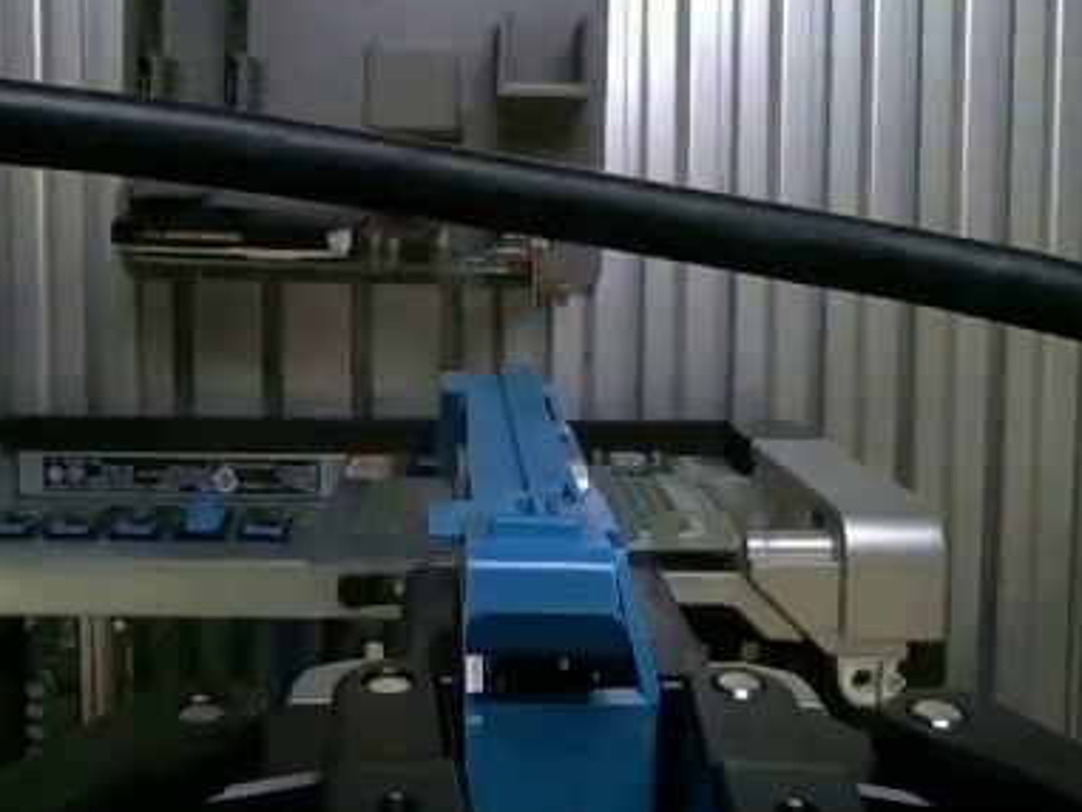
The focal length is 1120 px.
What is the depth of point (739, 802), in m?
0.09
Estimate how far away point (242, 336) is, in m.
0.49
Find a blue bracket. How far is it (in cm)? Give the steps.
Pixel: (560, 682)
Opposite edges: (463, 648), (643, 623)
Span in the image = √((643 − 463)² + (648 − 623)²) = 182 px
Actual span ≈ 1.9 cm
Depth = focal length × actual span / span in the image = 1120 × 1.9 / 182 = 11.7 cm
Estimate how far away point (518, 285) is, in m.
0.49
